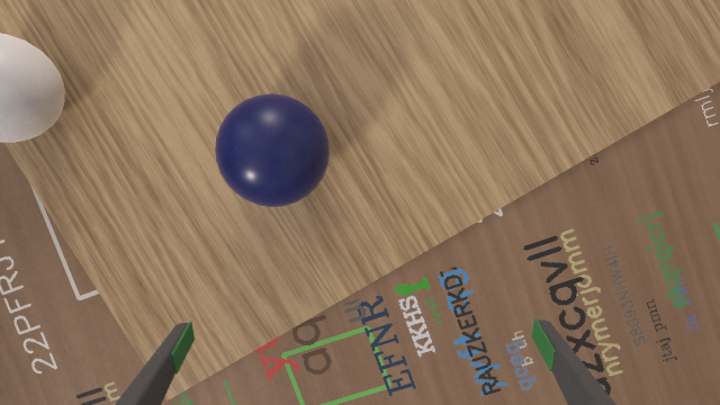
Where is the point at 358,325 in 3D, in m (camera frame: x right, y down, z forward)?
(-0.001, 0.072, 0.275)

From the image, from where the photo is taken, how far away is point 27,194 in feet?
0.950

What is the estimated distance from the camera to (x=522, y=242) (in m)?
0.261

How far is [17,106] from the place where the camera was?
0.237 meters

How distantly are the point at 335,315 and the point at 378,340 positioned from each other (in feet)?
0.094

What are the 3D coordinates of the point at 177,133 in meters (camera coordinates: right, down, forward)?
(-0.106, -0.040, 0.274)

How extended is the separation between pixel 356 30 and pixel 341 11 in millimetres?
13

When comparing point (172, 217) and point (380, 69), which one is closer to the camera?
point (380, 69)

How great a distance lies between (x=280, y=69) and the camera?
0.265m

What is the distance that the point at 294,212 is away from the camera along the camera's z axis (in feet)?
0.891

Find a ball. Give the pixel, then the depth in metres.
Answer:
(272, 150), 0.212 metres

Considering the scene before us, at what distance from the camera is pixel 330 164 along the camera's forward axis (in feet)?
0.875

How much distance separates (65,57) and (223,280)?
159mm

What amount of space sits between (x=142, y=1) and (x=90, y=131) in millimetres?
81

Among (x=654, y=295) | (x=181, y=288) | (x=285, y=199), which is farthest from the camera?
(x=181, y=288)

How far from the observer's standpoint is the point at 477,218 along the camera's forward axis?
0.856 ft

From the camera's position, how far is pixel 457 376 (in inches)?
10.71

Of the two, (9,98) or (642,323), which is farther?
(642,323)
